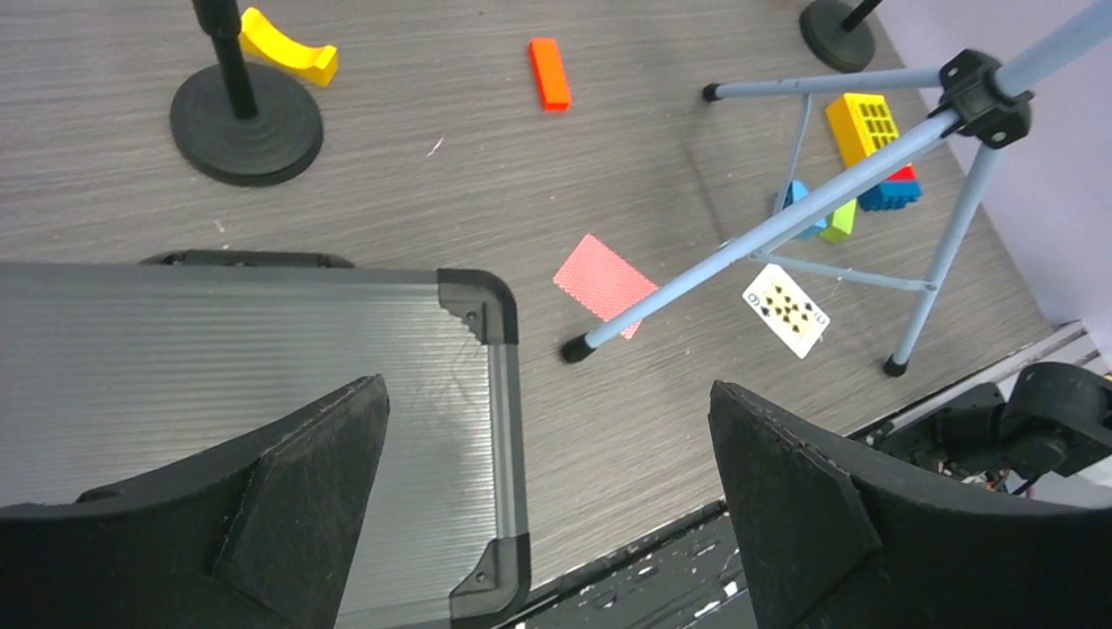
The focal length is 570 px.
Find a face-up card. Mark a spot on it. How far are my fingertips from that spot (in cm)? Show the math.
Where the fingertips would meet: pixel (543, 385), depth ≈ 14.9 cm
Face-up card: pixel (778, 300), depth ≈ 57.6 cm
Forward = object depth - fingertip depth = 57.6 - 14.9 = 42.7 cm
Right of the fingertips ≈ 23.0 cm
Down from the fingertips ≈ -3.4 cm
Total distance = sqrt(forward^2 + right^2 + down^2) = sqrt(42.7^2 + 23.0^2 + (-3.4)^2) = 48.6 cm
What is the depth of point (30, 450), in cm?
26.4
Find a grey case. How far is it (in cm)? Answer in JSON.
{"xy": [160, 357], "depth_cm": 28.8}
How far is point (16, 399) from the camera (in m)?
0.266
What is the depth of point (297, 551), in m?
0.097
